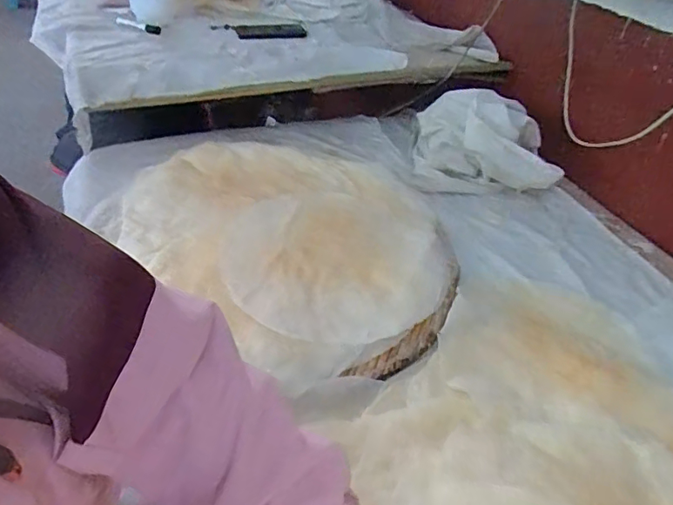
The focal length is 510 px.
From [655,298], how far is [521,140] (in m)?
0.395

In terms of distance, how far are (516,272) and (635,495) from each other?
1.389 feet

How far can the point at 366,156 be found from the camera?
45.43 inches

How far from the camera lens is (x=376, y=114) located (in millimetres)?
1299

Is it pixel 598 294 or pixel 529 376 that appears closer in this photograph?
pixel 529 376

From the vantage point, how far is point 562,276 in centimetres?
91.3

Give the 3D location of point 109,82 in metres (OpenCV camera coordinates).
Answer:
(-0.436, -0.327, 0.986)

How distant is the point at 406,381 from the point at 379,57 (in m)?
0.762

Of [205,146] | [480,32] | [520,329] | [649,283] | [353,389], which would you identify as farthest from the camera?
[480,32]

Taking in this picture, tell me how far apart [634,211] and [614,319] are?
0.351m

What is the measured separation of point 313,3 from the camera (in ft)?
4.365

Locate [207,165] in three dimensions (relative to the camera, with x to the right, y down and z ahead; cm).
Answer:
(-25.8, -17.3, 102.7)

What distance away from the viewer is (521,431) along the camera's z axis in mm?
629

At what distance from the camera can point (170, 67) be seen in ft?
3.566

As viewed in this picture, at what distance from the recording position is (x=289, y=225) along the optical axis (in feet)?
2.988

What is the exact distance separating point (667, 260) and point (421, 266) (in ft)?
1.604

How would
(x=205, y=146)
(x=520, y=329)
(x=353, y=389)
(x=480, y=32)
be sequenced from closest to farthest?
1. (x=353, y=389)
2. (x=520, y=329)
3. (x=205, y=146)
4. (x=480, y=32)

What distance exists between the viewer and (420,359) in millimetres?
742

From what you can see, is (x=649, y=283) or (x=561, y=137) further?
(x=561, y=137)

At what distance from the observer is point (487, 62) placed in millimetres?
1259

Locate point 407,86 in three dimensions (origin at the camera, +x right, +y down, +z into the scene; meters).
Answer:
(0.160, -0.377, 1.166)

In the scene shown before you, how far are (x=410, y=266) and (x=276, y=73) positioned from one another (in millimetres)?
516

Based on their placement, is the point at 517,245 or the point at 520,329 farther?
the point at 517,245
